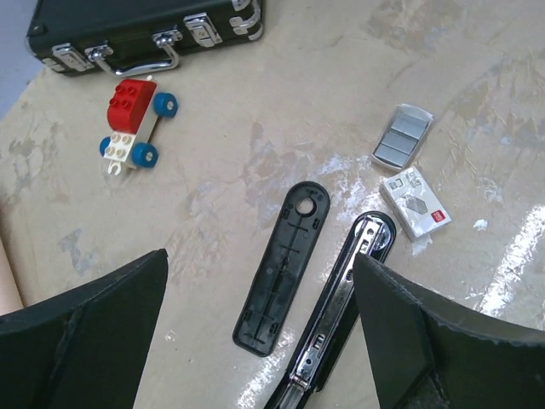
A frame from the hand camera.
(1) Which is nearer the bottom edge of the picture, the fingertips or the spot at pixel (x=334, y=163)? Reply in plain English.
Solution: The fingertips are nearer the bottom of the picture than the spot at pixel (x=334, y=163).
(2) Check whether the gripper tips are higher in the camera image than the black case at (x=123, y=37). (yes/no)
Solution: No.
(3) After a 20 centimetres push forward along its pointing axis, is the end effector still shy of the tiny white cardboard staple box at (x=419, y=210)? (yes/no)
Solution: No.
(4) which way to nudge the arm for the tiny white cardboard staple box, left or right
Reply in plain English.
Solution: The tiny white cardboard staple box? right.
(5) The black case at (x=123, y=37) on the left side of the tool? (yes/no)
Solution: Yes.
